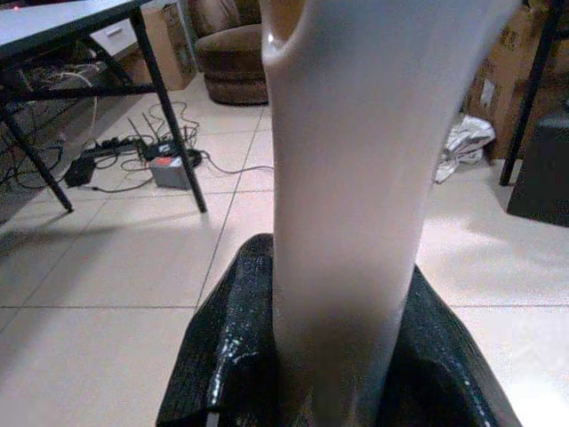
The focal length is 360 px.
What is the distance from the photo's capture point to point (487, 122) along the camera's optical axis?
128.0 cm

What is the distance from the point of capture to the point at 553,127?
873 millimetres

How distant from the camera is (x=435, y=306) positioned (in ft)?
0.200

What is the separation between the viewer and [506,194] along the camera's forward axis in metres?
1.115

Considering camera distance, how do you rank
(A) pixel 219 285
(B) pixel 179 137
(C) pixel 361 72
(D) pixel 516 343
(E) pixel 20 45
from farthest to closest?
1. (B) pixel 179 137
2. (D) pixel 516 343
3. (E) pixel 20 45
4. (A) pixel 219 285
5. (C) pixel 361 72

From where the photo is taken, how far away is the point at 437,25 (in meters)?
0.045

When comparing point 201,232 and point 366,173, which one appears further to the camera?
point 201,232

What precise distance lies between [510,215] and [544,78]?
43.3 cm

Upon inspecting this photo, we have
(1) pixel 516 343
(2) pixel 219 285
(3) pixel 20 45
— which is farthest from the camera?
(1) pixel 516 343

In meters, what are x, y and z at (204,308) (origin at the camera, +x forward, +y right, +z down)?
(0.069, -0.016, 0.018)

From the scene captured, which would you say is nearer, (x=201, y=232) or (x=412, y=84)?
(x=412, y=84)

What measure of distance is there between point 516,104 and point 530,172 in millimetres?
307

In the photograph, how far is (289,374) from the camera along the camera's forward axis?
0.061m

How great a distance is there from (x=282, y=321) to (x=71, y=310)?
1087mm

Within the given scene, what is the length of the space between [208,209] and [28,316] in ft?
1.892

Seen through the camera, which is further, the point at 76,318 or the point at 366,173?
the point at 76,318

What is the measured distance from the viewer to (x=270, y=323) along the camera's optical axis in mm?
60

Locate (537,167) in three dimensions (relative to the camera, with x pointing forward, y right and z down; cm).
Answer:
(93.8, 65.0, -11.9)

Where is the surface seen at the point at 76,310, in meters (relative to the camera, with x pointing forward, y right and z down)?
(0.953, -0.556, 0.257)

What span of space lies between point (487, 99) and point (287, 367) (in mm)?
1475

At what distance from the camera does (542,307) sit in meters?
0.825

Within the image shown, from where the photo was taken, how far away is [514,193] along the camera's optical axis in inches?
39.53

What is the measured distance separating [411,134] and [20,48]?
2.319ft
